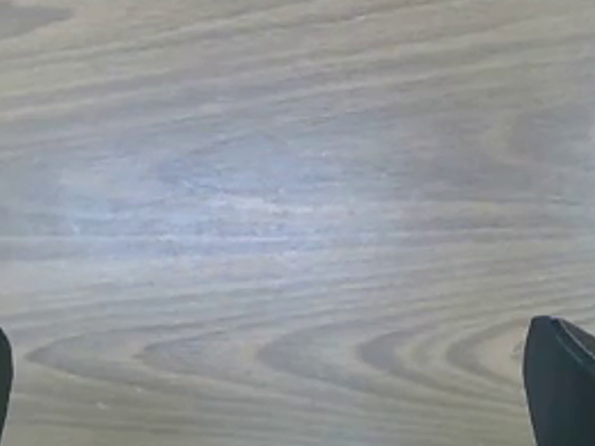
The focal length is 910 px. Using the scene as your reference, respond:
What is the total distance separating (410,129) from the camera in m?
0.305

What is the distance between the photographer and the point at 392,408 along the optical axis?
30.0 centimetres

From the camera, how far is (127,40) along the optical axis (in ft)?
1.102

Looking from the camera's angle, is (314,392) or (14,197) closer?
(314,392)

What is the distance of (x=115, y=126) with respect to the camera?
13.17 inches

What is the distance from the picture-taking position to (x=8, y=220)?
1.129 ft

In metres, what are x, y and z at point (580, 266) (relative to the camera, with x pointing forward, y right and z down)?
(0.287, 0.090, 0.014)

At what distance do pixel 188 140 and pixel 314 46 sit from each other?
5.6 centimetres

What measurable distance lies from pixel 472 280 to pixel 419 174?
39 millimetres

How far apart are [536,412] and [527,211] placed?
155mm

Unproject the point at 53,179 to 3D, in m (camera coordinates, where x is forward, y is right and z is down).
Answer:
(0.340, -0.092, -0.016)

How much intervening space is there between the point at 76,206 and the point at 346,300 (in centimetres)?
10.8

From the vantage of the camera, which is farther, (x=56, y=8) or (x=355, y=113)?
(x=56, y=8)

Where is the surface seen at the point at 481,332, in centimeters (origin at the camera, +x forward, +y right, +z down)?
(29.4, 6.0, 3.6)

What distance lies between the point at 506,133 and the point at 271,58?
0.283ft

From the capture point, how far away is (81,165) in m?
0.337

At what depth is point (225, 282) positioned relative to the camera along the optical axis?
1.046 ft

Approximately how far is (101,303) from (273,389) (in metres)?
0.072

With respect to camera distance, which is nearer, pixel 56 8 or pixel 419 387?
pixel 419 387

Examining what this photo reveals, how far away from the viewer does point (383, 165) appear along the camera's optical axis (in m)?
0.307

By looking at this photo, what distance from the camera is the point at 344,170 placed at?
1.018ft
